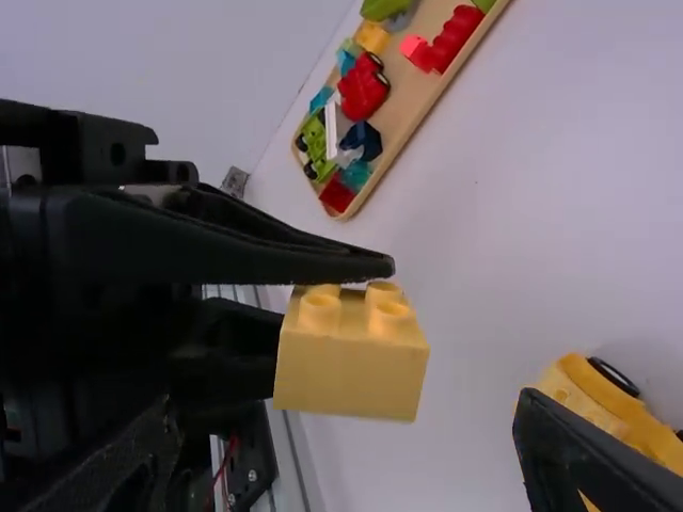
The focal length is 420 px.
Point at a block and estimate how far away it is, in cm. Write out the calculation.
Location: (352, 368)
Edges: (279, 340), (429, 355)
Span in the image = √((429 - 279)² + (355 - 340)²) = 151 px
Actual span ≈ 3.3 cm
Distance from the camera = focal length × actual span / span in the image = 420 × 3.3 / 151 = 9.2 cm
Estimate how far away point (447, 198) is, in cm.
36.9
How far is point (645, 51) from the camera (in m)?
0.271
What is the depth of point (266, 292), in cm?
58.5
